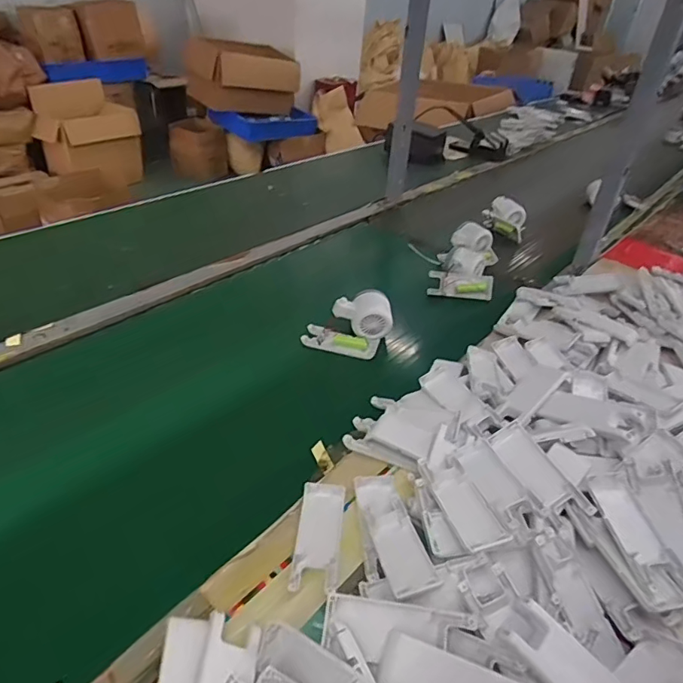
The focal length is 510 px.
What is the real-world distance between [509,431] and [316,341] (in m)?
0.300

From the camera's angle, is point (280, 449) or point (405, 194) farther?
point (405, 194)

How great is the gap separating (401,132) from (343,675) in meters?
0.989

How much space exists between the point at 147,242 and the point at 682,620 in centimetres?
107.0

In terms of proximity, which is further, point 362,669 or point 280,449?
point 280,449

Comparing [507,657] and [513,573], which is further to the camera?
[513,573]

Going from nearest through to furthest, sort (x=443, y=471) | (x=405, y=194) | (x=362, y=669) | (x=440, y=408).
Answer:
(x=362, y=669), (x=443, y=471), (x=440, y=408), (x=405, y=194)

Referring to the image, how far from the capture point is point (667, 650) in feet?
1.231

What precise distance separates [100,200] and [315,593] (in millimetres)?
2374

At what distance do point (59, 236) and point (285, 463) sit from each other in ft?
1.739

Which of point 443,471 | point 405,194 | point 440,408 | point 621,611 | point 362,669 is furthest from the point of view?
point 405,194

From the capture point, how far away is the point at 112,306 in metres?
0.750

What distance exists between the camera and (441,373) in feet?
1.945

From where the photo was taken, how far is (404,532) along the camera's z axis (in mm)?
444

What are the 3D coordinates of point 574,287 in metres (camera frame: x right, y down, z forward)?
(0.383, -0.090, 0.824)

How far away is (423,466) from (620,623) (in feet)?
0.629

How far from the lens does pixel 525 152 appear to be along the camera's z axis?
1.585 metres

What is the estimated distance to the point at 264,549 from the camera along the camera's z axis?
451 millimetres

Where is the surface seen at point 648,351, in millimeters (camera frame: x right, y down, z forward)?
(415, 13, 677)

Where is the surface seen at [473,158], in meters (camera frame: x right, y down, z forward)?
(0.376, -0.523, 1.424)

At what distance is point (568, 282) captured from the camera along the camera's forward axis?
32.46 inches

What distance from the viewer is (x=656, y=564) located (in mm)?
414

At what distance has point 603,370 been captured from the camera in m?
0.632
